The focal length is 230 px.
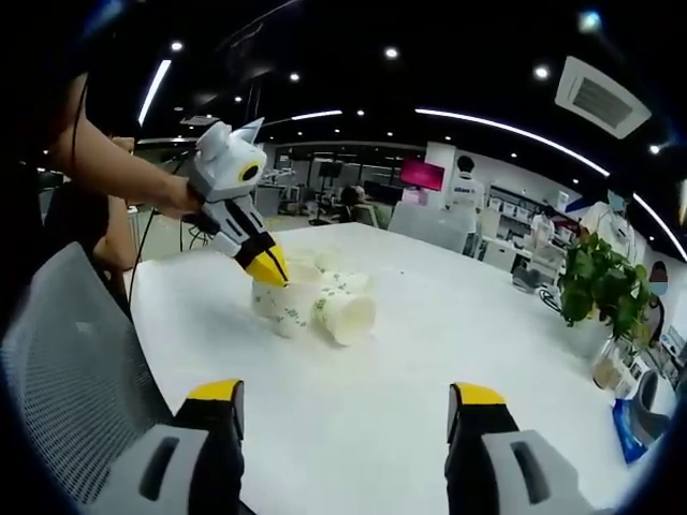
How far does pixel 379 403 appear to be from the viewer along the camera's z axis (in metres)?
0.22

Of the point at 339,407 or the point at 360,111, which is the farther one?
the point at 360,111

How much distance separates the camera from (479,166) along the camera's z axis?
13.248 feet

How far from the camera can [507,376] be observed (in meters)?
0.27

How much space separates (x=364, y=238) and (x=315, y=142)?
503.8cm

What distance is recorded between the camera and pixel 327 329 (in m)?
0.34

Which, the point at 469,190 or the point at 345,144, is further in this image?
the point at 345,144

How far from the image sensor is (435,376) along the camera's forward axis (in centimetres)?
27.0

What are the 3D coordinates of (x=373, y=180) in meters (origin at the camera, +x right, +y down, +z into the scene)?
(0.702, -2.335, 5.158)

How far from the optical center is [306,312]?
312mm

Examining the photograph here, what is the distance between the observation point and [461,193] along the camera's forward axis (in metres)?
2.02

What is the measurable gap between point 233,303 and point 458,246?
1.07 metres

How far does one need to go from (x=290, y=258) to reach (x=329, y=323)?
0.14 m

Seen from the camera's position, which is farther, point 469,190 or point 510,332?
point 469,190

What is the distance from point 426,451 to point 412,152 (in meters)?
5.73

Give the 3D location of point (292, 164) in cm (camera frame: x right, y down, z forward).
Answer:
(-126.2, -272.1, 493.7)

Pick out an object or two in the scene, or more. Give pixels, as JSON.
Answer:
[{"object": "grey mesh chair", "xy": [64, 354]}]

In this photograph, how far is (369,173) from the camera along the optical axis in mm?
5019
